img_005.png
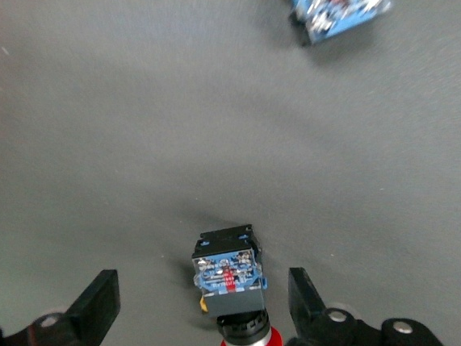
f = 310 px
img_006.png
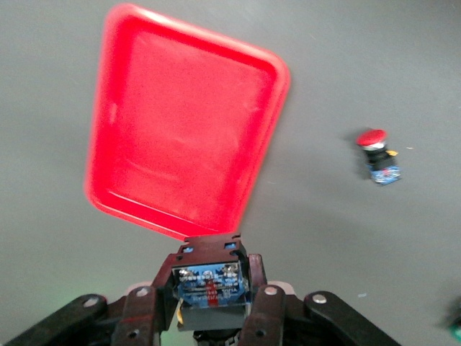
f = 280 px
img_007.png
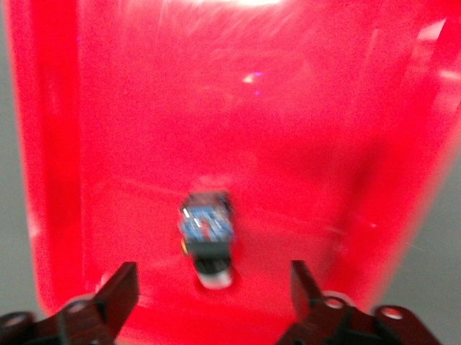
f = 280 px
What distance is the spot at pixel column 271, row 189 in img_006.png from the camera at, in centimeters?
Roughly 46.4 centimeters from the viewpoint.

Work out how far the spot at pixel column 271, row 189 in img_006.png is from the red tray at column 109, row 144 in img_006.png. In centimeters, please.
About 28.0 centimeters.

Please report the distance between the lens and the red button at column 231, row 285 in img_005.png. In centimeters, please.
About 15.5 centimeters from the camera.

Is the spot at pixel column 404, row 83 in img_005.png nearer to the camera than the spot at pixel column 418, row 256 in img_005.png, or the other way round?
The spot at pixel column 404, row 83 in img_005.png is nearer.

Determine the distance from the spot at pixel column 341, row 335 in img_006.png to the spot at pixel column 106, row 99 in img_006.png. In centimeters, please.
Around 44.7 centimeters.

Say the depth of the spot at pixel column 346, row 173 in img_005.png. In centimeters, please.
16.9 centimeters or so.

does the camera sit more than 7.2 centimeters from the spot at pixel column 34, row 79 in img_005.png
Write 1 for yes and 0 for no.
1

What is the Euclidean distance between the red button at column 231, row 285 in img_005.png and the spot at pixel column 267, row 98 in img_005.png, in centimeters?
Close to 9.6 centimeters.

